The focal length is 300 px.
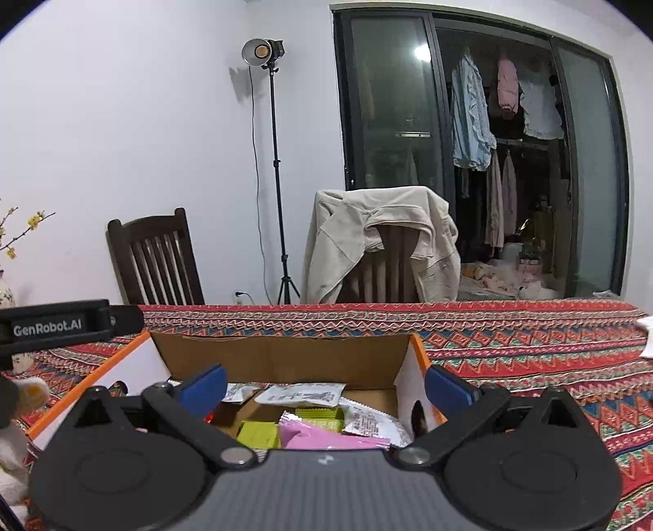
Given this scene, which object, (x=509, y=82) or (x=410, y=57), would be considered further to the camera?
(x=509, y=82)

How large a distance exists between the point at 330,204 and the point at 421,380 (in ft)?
2.96

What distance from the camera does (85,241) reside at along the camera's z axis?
635mm

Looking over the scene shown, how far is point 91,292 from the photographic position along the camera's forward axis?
0.66 m

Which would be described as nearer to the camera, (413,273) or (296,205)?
(413,273)

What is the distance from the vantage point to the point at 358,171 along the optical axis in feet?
5.77

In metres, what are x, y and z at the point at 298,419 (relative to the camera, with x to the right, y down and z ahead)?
(-0.020, 0.085, 0.196)

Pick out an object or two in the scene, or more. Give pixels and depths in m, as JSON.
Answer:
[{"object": "pink packet", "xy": [322, 435], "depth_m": 0.176}]

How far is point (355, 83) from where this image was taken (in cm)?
157.1

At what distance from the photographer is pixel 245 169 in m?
1.58

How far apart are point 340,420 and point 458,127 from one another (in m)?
2.52

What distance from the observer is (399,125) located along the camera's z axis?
5.533ft

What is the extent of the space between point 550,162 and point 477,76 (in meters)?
1.69

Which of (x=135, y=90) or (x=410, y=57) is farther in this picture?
(x=410, y=57)

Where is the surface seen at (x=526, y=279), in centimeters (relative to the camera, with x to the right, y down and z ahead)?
(212.6, -16.9, 273.6)

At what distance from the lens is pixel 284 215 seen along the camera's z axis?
1716 mm

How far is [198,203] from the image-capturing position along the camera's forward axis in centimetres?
118.7

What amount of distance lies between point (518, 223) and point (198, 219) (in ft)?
10.73
